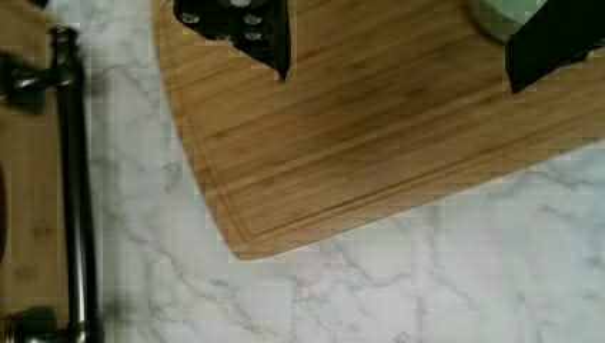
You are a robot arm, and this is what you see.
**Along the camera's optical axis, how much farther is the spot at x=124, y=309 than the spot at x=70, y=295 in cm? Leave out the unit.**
8

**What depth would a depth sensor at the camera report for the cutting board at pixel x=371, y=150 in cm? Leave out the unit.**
40

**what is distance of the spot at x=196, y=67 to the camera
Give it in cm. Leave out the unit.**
44

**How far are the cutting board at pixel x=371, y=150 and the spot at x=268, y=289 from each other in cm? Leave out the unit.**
16

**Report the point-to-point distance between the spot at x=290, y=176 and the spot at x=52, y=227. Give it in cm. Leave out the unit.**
22

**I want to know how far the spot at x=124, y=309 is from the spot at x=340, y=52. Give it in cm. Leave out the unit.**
33

